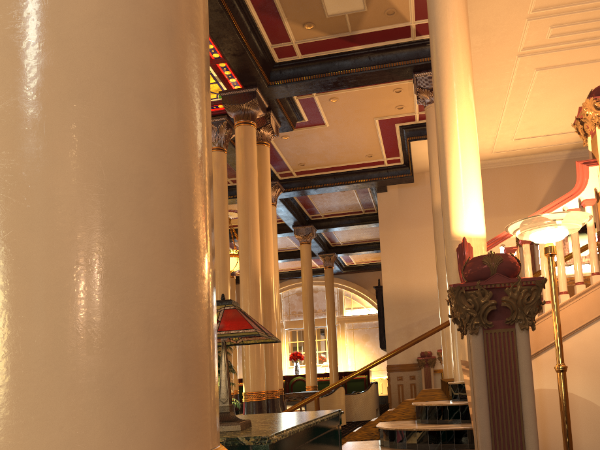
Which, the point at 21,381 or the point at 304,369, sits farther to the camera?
the point at 304,369

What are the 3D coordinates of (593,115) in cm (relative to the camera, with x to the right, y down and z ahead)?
(236, -88, 466)

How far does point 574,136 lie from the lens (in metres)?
13.4

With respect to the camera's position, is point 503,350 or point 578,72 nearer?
point 503,350

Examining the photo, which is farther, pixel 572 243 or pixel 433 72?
pixel 433 72

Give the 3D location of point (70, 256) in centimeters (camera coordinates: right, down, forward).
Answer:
(-22, 3, 56)

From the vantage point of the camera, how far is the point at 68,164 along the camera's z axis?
0.59 meters

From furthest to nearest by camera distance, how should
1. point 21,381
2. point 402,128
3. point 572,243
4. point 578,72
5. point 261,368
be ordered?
1. point 402,128
2. point 578,72
3. point 261,368
4. point 572,243
5. point 21,381

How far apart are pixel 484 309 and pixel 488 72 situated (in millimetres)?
8781

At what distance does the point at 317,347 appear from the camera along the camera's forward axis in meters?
25.7

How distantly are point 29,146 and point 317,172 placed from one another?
14047 millimetres

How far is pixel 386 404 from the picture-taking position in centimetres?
2108

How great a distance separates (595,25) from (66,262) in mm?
10494

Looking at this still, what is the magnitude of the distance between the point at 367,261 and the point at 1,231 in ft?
80.9

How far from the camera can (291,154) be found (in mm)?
13415

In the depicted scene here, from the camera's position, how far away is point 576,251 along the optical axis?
455 cm

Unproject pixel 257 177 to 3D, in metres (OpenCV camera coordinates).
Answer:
(-0.72, -0.77, 9.85)

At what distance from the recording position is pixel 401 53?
9.47 metres

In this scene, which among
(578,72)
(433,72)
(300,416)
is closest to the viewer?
(300,416)

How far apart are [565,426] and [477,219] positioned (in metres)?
1.83

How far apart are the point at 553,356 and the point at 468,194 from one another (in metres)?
1.51

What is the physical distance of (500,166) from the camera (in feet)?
47.6

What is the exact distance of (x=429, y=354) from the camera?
13532mm
